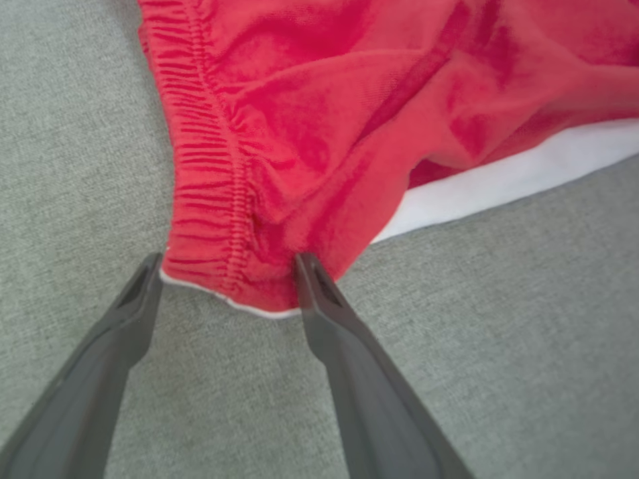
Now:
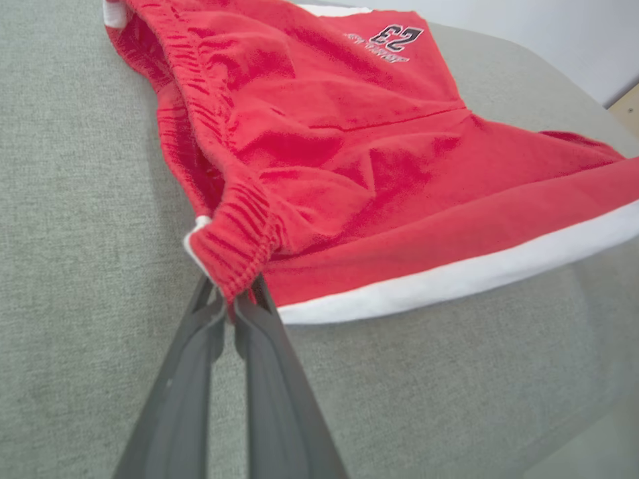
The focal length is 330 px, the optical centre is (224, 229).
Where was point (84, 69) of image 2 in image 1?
[76, 37]
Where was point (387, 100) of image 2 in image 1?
out of view
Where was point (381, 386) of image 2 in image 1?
[570, 396]
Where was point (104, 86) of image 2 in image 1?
[108, 54]
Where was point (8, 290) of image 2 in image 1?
hidden
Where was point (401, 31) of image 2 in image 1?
out of view
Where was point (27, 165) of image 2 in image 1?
[46, 206]
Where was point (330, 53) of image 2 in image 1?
out of view
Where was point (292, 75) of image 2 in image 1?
out of view
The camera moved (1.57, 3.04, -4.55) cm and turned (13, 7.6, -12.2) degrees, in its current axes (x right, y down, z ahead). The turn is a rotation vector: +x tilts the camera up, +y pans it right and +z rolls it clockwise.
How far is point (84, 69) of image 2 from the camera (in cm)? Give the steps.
Same point in image 1: (76, 37)
Lens distortion: small
Corrected for the turn = (76, 37) rotated by (-13, -7.6, 12.2) degrees = (75, 90)
Shift in y = 90 - 69 = 21 px
Pixels from centre = 90 - 229 = -139 px
Depth = (focal length * move down - pixels from centre * move ahead) / shift = (330 * 3.04 - (-139) * (-4.55)) / 21 = (1003.2 - 632.45) / 21 = 370.75 / 21 = 17.7 cm
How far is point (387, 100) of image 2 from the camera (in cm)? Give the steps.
Same point in image 1: out of view, so can't triangulate
Depth by eye ≈ 20.9 cm
